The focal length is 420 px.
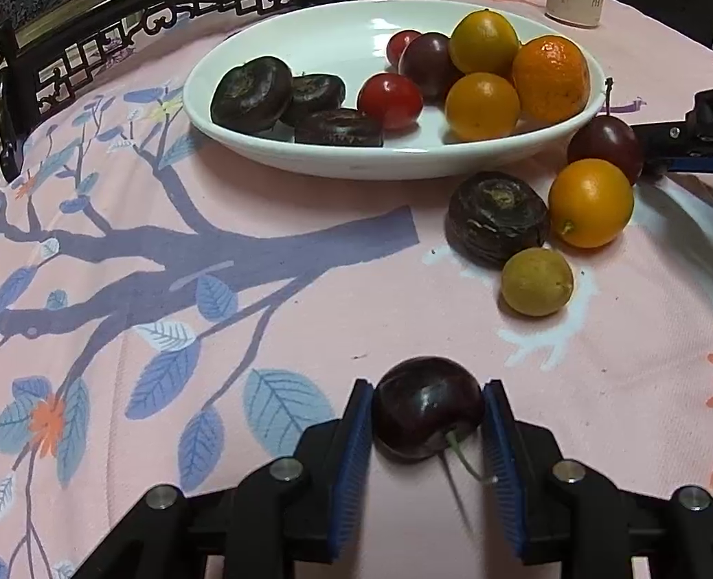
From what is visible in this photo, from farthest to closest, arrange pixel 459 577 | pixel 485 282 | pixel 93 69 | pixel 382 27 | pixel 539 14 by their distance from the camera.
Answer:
pixel 539 14 > pixel 93 69 > pixel 382 27 > pixel 485 282 > pixel 459 577

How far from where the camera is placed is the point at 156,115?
0.269 meters

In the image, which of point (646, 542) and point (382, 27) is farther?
point (382, 27)

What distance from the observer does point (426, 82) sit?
21.0 cm

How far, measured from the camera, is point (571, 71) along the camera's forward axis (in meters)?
0.158

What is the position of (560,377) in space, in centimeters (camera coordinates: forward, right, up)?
(12.5, 6.7, -3.0)

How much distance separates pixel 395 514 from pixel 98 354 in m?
0.131

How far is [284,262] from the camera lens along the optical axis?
170mm

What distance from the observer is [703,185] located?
175 millimetres

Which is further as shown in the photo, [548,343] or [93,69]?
[93,69]

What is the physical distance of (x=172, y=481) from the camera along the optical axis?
0.385 feet

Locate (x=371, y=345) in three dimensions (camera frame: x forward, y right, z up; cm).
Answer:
(14.3, 0.5, -1.9)

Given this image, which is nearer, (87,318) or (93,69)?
(87,318)

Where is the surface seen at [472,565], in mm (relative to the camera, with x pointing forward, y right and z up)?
(95, 29, -76)

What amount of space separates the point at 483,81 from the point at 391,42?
0.102 meters

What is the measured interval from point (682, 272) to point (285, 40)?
308mm

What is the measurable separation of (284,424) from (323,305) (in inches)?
1.84

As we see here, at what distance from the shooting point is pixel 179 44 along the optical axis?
15.33 inches

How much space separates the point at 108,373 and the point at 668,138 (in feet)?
0.884

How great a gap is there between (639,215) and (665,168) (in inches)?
1.49

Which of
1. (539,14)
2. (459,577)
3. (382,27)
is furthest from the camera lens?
(539,14)

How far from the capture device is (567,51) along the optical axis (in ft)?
0.521

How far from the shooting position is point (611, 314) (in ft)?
0.450
